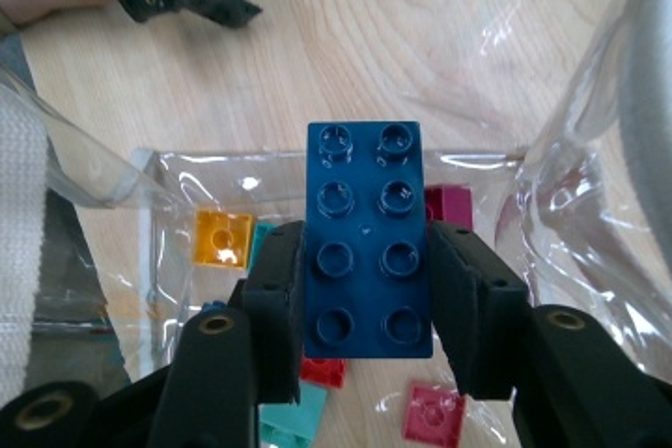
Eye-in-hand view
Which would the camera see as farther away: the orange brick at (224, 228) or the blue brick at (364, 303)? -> The orange brick.
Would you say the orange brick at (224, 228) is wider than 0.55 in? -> Yes.
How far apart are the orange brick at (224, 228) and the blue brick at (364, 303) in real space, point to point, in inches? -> Approx. 6 in.
